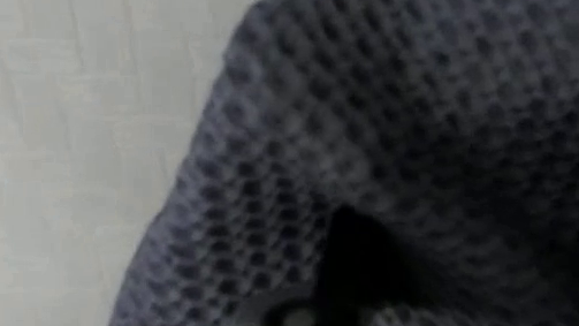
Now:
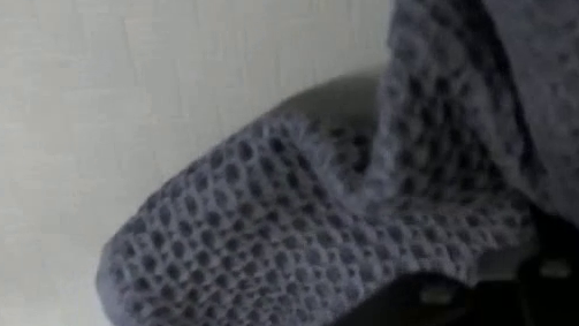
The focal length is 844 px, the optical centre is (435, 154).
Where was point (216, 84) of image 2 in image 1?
hidden
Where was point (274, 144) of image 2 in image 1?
moved
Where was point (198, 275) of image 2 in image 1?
out of view
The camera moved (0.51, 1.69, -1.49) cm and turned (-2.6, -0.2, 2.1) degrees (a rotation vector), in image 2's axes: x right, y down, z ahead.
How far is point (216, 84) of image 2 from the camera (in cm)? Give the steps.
Match in image 1: hidden, so can't triangulate
Estimated depth ~ 17.8 cm
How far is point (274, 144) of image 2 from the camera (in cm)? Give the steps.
Match in image 1: it moved, so can't triangulate
Estimated depth ~ 16.8 cm
